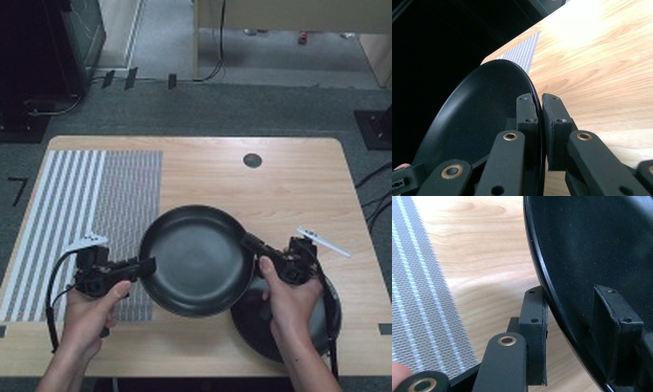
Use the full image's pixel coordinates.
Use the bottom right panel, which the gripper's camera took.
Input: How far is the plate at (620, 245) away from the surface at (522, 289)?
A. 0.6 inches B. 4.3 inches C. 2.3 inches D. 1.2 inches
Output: B
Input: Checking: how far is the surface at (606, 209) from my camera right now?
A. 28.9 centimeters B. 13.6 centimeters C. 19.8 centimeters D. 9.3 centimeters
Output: C
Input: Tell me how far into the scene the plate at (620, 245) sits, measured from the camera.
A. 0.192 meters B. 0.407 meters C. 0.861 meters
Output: A
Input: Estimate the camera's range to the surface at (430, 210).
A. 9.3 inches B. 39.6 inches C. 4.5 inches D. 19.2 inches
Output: A
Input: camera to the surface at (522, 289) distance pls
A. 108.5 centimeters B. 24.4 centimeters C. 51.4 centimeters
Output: B
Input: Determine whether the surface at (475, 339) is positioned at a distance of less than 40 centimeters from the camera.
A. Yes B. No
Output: A
